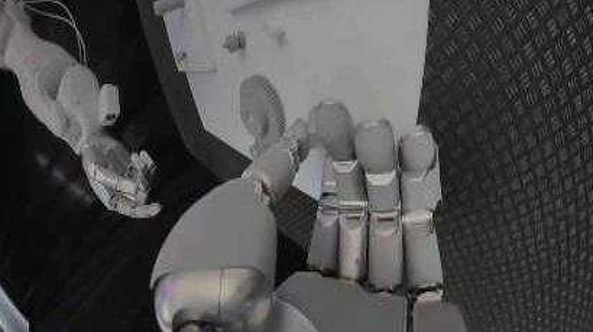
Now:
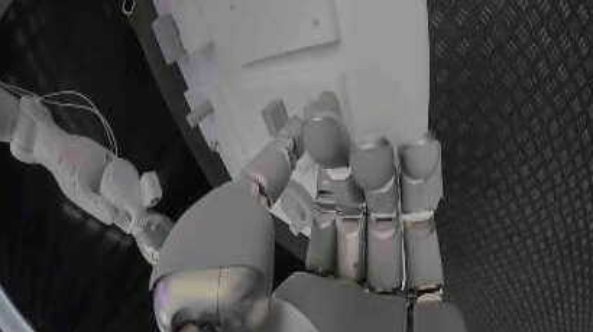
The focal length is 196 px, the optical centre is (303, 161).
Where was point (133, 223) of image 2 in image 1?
[83, 138]
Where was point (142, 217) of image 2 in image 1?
[94, 135]
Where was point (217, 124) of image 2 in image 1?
[187, 26]
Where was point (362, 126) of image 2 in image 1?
out of view
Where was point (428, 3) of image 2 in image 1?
out of view
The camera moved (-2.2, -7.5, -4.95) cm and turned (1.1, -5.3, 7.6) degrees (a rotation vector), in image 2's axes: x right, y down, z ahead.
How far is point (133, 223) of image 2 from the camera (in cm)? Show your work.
Match in image 1: (83, 138)
Lens distortion: too large to triangulate
Depth ≈ 27.9 cm
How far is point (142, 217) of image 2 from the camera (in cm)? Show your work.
Match in image 1: (94, 135)
Lens distortion: too large to triangulate
Depth ≈ 29.2 cm
